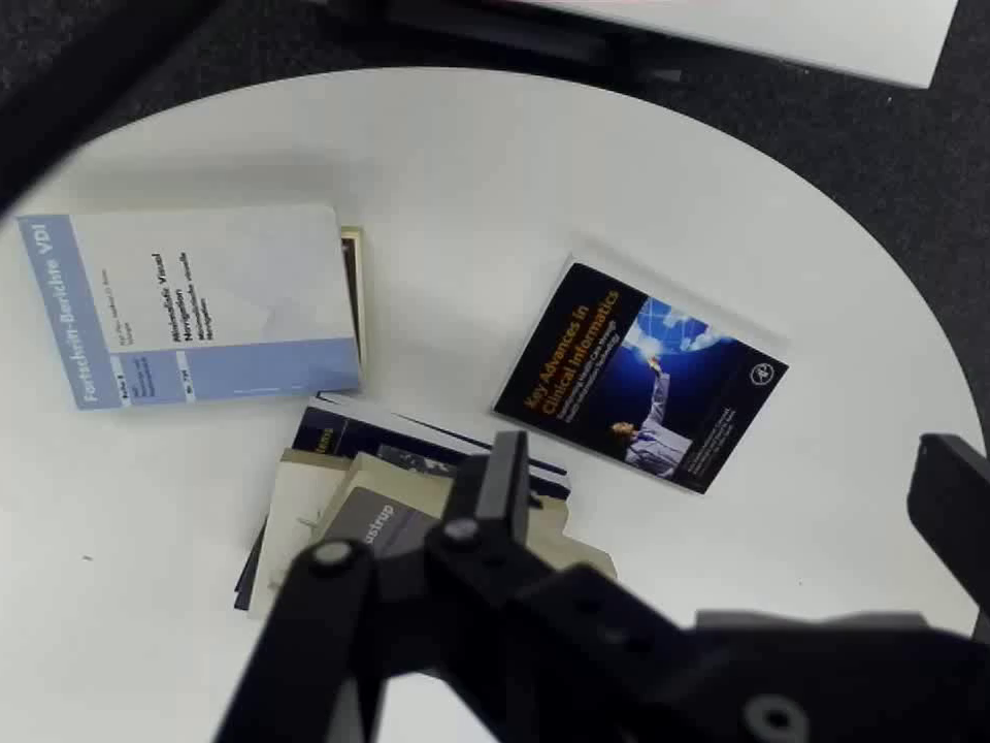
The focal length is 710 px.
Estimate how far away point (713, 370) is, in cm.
64.3
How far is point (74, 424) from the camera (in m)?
0.573
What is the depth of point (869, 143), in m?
1.361
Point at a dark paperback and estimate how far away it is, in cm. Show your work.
Position in the image: (636, 383)
Endpoints: (609, 456), (677, 306)
Size in the image = sqrt((677 - 609)^2 + (456 - 306)^2) = 165 px
Real size: about 15.3 cm
Depth = focal length * real size / size in the image = 710 * 15.3 / 165 = 65.8 cm
